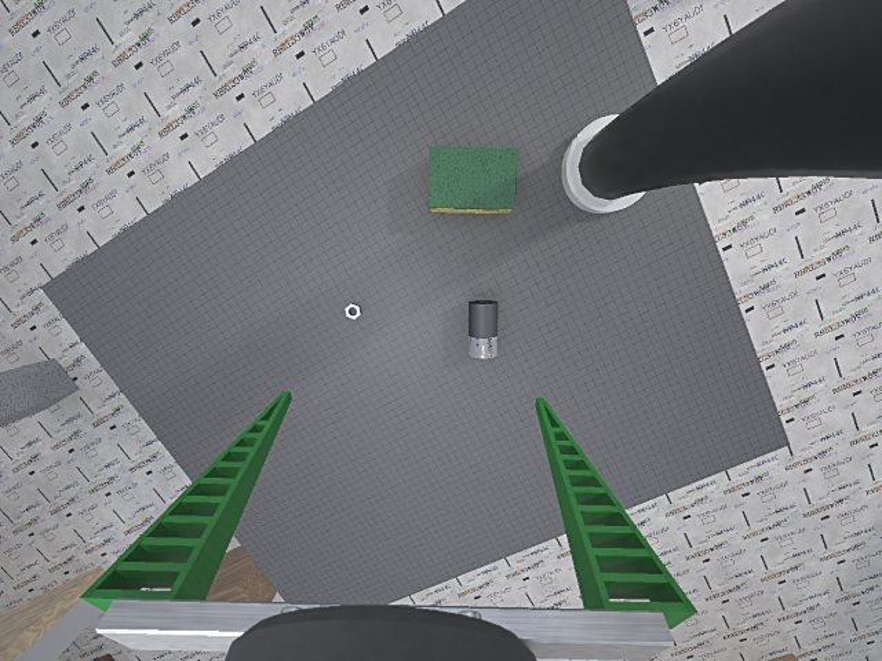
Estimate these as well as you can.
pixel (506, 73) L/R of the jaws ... Right
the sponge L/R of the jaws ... Right
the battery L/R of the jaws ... Right
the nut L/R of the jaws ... Left
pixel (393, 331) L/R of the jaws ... Left
